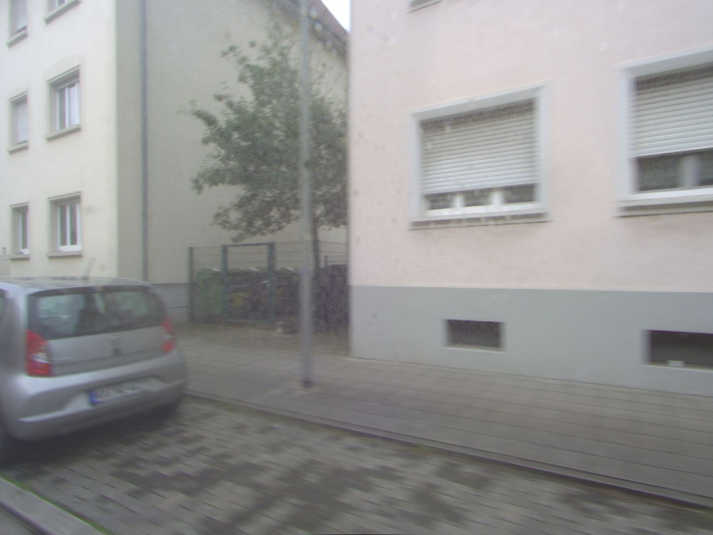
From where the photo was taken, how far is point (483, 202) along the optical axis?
6179 millimetres

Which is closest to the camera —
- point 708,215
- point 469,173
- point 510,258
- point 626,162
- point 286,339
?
point 708,215

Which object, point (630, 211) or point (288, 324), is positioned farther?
point (288, 324)

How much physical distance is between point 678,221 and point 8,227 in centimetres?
1674

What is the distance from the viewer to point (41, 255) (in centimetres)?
1237

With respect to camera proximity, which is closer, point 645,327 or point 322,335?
point 645,327

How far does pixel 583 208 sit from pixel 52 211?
13.0m

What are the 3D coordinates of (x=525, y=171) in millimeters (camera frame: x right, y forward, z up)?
(2226, 5765, 1205)

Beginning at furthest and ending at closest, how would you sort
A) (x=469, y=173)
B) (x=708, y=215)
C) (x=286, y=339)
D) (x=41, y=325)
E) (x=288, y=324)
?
1. (x=288, y=324)
2. (x=286, y=339)
3. (x=469, y=173)
4. (x=708, y=215)
5. (x=41, y=325)

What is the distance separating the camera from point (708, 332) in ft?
14.9

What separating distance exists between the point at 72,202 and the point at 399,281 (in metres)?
10.0

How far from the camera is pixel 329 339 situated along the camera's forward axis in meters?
8.74

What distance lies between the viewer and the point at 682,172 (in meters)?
4.99

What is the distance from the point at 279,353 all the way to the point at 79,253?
7.02 meters

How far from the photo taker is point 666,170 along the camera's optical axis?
16.6ft

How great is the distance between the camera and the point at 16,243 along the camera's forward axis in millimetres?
13364

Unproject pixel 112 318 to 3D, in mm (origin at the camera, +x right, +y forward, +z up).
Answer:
(-2436, 4385, -491)

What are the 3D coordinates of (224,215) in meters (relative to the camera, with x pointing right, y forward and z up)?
(-3.86, 12.84, 1.46)

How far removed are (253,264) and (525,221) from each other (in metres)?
9.86

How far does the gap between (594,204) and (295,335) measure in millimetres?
6261

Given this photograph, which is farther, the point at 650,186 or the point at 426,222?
the point at 426,222

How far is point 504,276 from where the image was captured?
226 inches

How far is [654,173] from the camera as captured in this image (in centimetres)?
508
